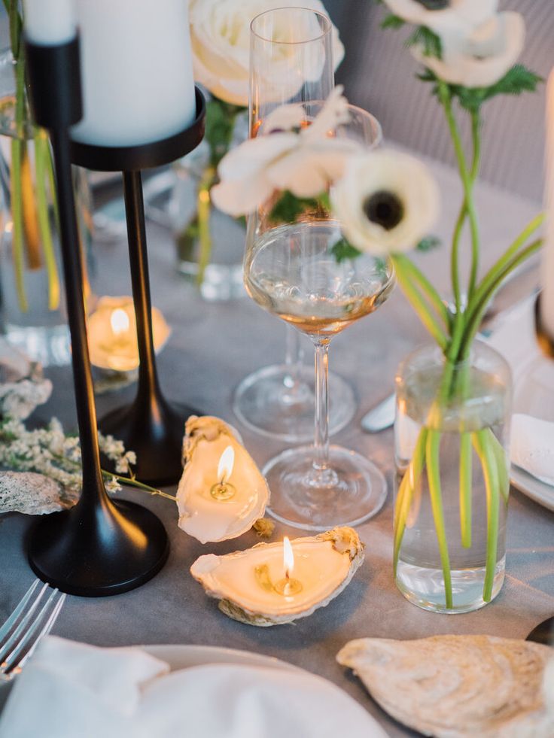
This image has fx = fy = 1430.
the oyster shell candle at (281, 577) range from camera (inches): 31.0
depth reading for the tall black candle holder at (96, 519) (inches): 32.4
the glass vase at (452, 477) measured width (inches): 2.3
